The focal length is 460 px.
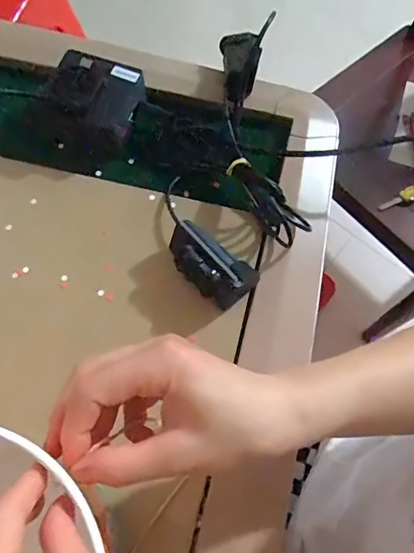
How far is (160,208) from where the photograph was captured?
1.326ft

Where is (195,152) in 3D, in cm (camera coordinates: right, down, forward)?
(-1.0, -11.3, 41.9)

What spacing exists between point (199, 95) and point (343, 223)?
804 mm

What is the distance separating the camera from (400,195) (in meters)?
0.770

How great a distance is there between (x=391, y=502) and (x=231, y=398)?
0.661ft

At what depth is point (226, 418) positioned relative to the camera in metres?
0.226

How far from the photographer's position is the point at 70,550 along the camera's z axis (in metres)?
0.191

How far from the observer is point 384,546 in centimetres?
32.7

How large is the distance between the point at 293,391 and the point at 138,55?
37.2cm

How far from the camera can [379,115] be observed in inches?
32.44

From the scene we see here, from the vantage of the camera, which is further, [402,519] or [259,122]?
[259,122]

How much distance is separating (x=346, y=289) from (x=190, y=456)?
1075mm

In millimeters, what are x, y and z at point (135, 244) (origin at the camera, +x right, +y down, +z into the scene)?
(-62, -28, 401)

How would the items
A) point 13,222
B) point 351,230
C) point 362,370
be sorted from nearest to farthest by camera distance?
point 362,370 < point 13,222 < point 351,230

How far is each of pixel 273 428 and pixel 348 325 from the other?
1.059m

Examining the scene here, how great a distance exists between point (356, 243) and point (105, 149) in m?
0.891

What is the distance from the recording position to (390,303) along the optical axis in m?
1.217

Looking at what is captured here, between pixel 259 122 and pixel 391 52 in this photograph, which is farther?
pixel 391 52

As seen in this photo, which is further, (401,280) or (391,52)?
(401,280)

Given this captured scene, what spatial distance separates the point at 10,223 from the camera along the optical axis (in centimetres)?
40.0

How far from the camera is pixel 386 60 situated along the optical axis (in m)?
0.916

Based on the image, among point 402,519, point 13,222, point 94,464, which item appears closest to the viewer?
point 94,464

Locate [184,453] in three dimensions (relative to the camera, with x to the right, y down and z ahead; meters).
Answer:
(-0.011, 0.083, 0.220)
